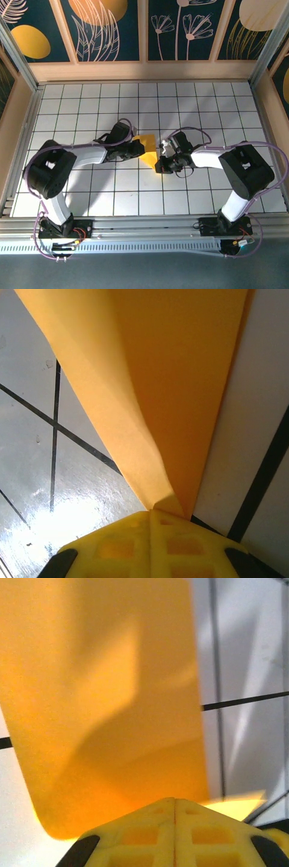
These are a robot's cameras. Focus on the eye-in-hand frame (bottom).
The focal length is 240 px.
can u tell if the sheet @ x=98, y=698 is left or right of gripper left
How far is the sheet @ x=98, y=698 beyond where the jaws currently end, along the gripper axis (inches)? Something like 1.2 inches.
